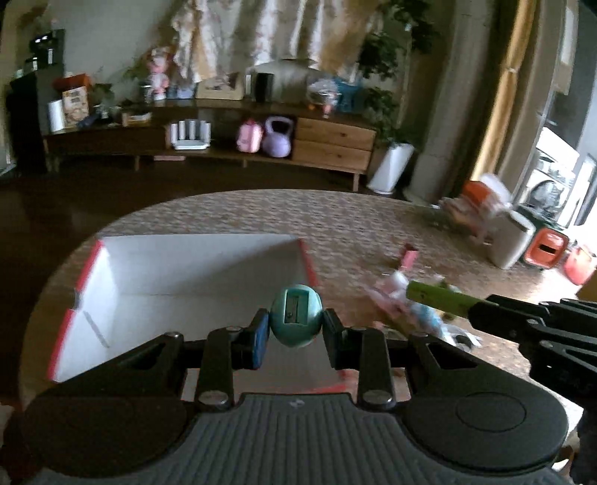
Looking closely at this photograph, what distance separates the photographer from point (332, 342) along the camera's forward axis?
4.15 inches

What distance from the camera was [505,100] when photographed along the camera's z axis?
116.0 cm

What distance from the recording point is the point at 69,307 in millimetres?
329

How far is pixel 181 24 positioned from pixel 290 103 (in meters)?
0.978

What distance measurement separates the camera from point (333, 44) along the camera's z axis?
1.445 metres

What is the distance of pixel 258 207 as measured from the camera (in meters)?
0.625

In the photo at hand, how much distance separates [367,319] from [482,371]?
1.211ft

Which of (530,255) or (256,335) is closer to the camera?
(256,335)

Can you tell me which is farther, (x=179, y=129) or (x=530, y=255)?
(x=179, y=129)

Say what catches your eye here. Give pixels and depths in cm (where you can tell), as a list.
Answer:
- patterned round table (355, 219): 64.3 cm
- green marker (437, 297)
- teal egg-shaped sharpener (296, 320): 13.3 cm

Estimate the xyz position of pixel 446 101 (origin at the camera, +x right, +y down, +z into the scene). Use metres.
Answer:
(0.987, -0.966, 1.449)

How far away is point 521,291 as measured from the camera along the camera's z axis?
525 millimetres

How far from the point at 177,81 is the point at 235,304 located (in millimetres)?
1868

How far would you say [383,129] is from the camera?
1606mm

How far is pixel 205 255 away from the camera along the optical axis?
36.1 cm

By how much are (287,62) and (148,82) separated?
0.981 m

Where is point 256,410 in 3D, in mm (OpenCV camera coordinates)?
(-9, 36, 55)

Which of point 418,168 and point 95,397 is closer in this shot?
point 95,397
